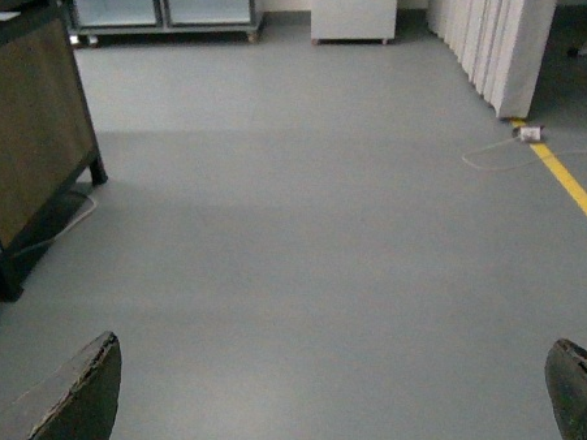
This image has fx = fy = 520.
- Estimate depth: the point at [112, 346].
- about 93 mm
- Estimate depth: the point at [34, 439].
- about 70 mm
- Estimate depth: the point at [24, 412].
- about 73 mm
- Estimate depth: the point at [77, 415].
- about 80 mm
